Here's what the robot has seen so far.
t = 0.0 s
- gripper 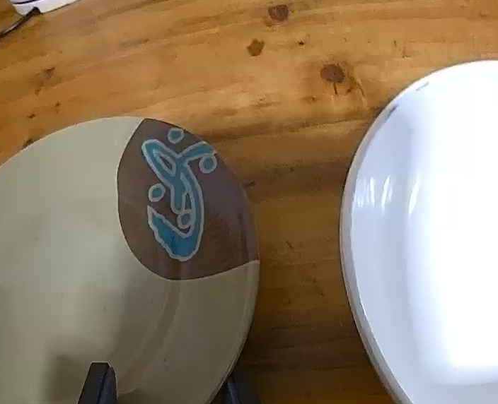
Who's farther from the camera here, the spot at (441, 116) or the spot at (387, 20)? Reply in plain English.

The spot at (387, 20) lies farther out.

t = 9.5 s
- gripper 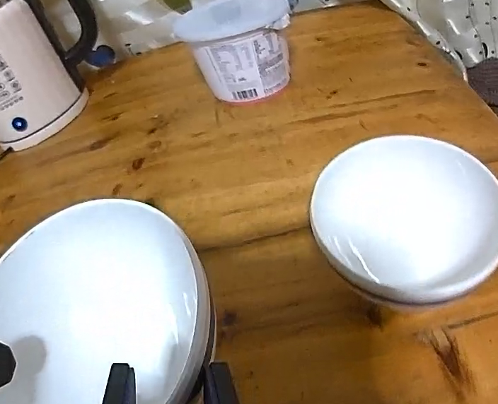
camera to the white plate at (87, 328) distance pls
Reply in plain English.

That's 159mm.

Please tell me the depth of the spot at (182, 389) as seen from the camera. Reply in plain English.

111mm or so.

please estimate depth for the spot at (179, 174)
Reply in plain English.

Estimated at 382mm.

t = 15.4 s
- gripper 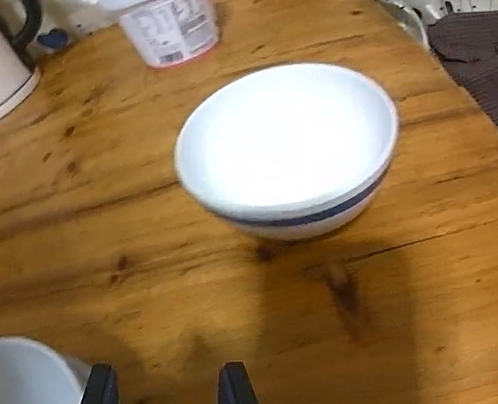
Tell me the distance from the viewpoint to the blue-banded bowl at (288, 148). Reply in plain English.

I'd say 247mm.

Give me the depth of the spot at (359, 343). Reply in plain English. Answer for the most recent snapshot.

I'd estimate 190mm.

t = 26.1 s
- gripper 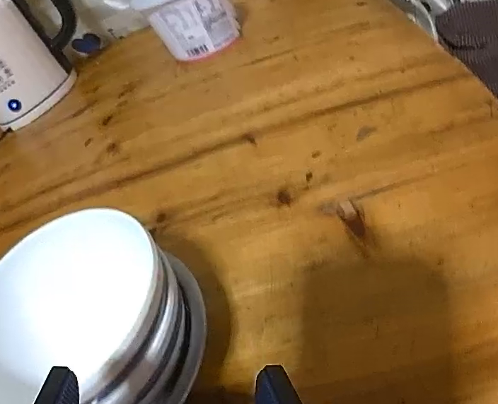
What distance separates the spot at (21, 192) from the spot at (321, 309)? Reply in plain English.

It's about 358mm.

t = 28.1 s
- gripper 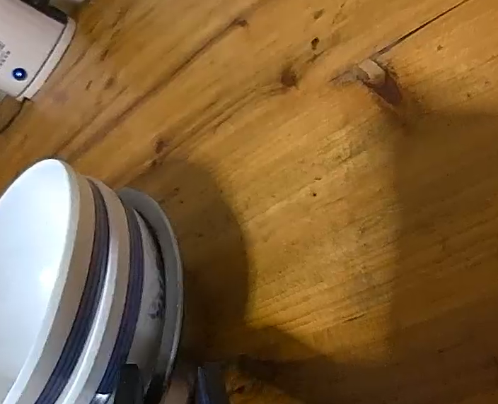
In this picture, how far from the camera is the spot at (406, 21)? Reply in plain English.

Roughly 170mm from the viewpoint.

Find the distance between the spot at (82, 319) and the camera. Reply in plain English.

107mm.

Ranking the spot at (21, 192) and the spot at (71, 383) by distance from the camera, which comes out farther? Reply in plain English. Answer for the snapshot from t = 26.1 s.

The more distant is the spot at (21, 192).

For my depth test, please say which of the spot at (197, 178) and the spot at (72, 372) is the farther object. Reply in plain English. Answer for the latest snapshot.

the spot at (197, 178)

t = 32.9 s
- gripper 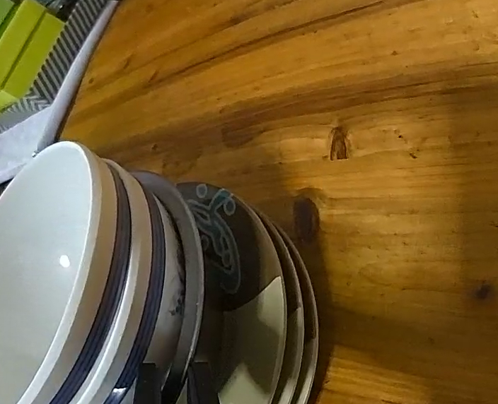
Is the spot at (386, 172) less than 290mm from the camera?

yes

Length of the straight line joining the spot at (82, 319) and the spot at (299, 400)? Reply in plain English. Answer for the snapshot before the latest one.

Roughly 74mm.

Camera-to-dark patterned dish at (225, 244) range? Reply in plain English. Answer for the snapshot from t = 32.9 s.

That's 164mm.

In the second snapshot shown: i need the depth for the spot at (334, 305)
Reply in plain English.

I'd say 257mm.

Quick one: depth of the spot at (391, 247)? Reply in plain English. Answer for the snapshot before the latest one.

Close to 135mm.

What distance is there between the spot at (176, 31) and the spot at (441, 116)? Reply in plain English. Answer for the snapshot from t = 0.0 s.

Estimated: 193mm.

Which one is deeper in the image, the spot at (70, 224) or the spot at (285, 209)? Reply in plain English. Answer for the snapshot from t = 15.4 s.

The spot at (70, 224) is the farther one.

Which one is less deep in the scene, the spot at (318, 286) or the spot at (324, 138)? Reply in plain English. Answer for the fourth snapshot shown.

The closer one is the spot at (318, 286).

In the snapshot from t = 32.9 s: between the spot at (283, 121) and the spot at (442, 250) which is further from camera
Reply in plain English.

I'd go with the spot at (283, 121).

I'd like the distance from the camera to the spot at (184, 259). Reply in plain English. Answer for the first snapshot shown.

Its depth is about 133mm.

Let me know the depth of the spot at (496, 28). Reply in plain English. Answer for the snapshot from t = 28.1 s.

I'd estimate 139mm.

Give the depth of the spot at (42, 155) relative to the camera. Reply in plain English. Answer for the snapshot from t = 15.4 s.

About 388mm.

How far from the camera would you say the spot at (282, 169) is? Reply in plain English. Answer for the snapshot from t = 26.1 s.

Roughly 298mm from the viewpoint.

